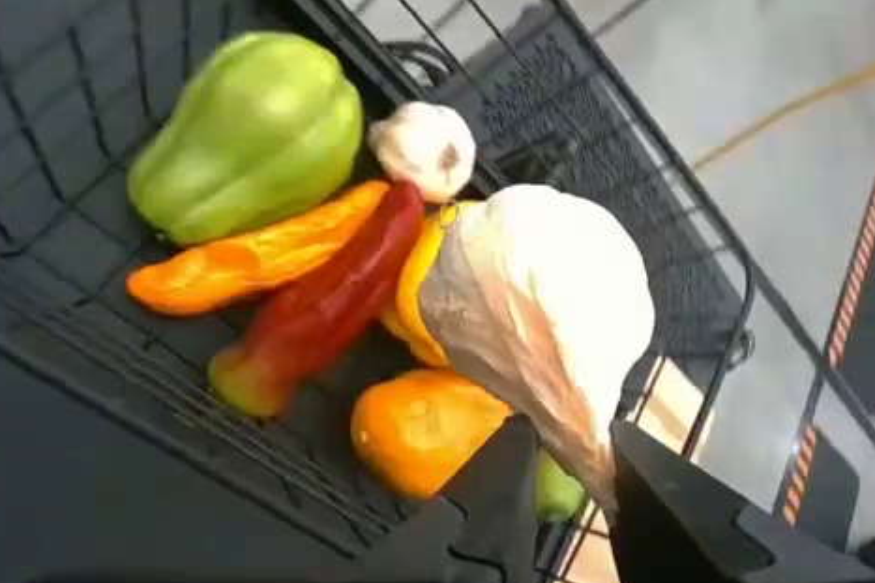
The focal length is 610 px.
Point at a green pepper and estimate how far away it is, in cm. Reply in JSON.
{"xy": [246, 158], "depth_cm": 24.0}
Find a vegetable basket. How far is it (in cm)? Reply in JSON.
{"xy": [62, 117], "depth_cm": 24.6}
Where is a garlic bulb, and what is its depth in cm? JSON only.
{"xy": [422, 143], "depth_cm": 28.0}
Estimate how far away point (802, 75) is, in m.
2.379
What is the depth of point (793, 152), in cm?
230.1
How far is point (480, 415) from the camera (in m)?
0.286
